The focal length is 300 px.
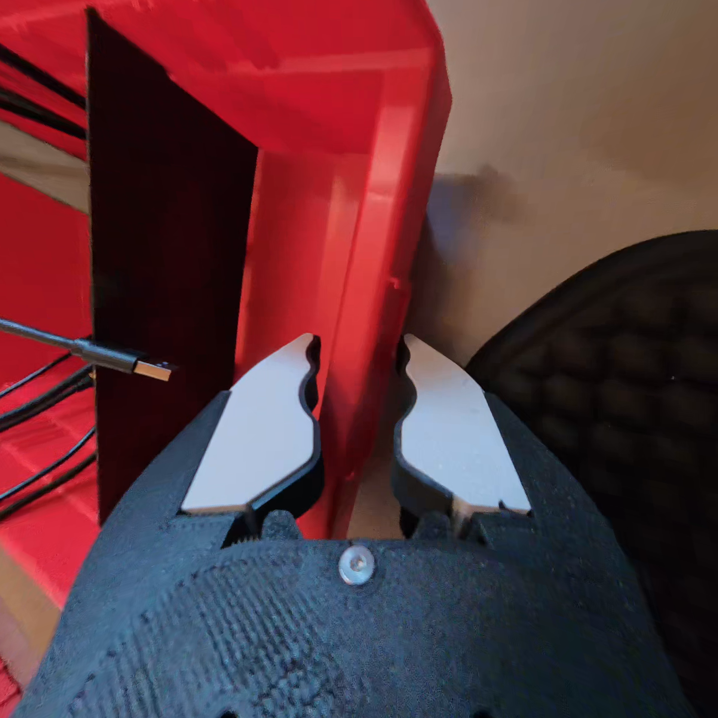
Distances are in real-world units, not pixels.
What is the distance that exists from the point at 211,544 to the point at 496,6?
0.639ft

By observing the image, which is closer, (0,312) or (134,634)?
(134,634)

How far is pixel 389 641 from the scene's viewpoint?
0.137 ft

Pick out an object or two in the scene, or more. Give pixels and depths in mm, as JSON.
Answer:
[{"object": "bare metal plug", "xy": [153, 369], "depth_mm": 118}, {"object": "red plastic bin", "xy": [349, 155], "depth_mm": 141}, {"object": "black panel", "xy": [167, 252], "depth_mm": 134}]

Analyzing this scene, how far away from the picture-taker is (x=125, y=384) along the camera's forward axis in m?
0.136

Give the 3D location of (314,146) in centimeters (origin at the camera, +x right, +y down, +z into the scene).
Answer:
(-2.1, -10.1, 14.3)

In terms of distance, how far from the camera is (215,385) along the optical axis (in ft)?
0.612

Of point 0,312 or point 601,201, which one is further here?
point 0,312

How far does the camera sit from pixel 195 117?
0.126m

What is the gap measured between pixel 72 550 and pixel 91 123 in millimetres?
173

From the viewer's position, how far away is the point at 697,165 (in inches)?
3.91

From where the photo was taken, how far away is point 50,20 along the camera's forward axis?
0.098 m

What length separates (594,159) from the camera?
11.0 cm

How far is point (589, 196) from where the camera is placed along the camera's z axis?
112 mm

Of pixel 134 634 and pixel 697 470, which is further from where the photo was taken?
pixel 697 470

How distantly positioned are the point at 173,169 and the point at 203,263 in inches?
1.61

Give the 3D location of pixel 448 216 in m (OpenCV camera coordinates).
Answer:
(0.040, -0.063, 0.133)

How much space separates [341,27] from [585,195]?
9.9cm
